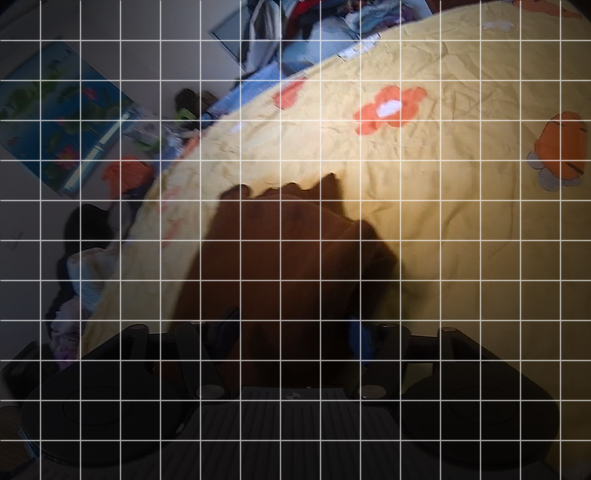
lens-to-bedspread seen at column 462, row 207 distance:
6.5 inches
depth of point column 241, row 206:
11.0 inches
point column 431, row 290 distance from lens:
6.0 inches
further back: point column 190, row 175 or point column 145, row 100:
point column 145, row 100
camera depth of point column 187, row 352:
2.9 inches
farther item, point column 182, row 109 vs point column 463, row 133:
point column 182, row 109
